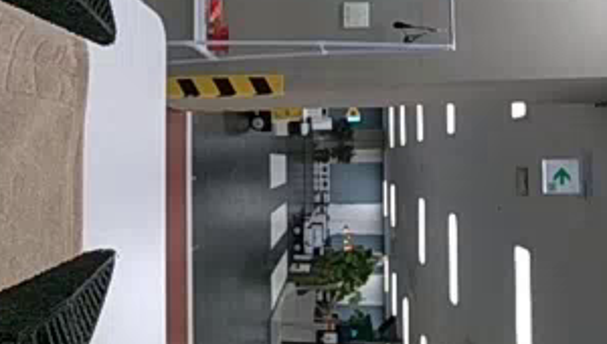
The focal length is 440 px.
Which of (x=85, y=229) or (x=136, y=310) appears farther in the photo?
(x=136, y=310)

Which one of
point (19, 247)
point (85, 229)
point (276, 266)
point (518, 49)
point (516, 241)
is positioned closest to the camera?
point (19, 247)

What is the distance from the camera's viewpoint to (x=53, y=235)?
395mm

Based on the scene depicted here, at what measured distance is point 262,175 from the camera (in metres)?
6.122

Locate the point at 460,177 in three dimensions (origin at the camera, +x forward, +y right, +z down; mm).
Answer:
(6013, 2110, 61)

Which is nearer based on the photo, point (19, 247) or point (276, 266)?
point (19, 247)

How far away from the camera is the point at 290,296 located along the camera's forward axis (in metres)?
8.199

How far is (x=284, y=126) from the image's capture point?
553.6 cm

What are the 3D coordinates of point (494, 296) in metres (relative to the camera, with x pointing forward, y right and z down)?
(4.821, 2.033, 1.321)

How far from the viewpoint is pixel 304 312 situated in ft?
28.170

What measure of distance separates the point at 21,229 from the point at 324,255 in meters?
8.441

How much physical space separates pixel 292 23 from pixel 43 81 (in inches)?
74.77

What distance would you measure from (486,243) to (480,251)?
0.257 m

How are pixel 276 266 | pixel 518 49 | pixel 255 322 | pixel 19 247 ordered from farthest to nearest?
1. pixel 276 266
2. pixel 255 322
3. pixel 518 49
4. pixel 19 247

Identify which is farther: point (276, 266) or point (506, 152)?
point (276, 266)

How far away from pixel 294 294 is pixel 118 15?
822.7 centimetres

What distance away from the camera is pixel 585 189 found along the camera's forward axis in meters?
2.970

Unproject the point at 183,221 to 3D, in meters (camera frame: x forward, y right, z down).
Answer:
(3.125, -0.862, 0.352)

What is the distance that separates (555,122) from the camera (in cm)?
335.2

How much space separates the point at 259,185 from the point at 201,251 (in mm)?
2458

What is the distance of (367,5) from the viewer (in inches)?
83.00

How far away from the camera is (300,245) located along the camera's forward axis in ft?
28.435

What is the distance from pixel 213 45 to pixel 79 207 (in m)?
1.683
